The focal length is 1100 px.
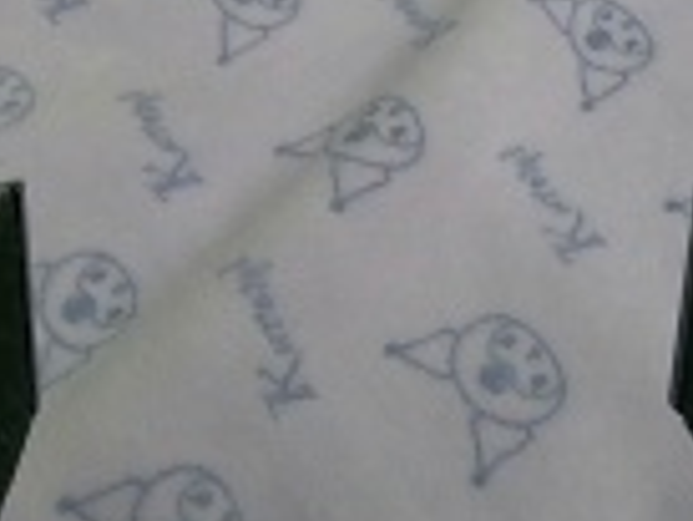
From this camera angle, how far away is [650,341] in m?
0.195

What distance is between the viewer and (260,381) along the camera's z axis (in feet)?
0.616

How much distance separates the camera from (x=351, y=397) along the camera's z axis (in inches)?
7.38

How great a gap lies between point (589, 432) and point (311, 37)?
0.330ft

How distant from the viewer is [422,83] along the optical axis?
0.224m

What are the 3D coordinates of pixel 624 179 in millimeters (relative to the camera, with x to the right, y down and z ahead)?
(52, -16, 214)

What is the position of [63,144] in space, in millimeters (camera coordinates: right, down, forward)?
(-57, -23, 215)

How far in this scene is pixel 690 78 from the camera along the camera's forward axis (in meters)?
0.228

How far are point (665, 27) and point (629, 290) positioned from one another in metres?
0.067

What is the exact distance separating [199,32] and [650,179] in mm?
96

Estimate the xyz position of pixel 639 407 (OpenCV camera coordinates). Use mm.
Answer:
(48, 24, 189)

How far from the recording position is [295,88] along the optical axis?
22.5cm

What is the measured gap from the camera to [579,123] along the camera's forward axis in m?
0.221

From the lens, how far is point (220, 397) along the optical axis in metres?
0.186

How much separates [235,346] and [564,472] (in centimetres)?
5.8

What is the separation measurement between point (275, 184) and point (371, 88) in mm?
31

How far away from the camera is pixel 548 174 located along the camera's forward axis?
21.4 centimetres
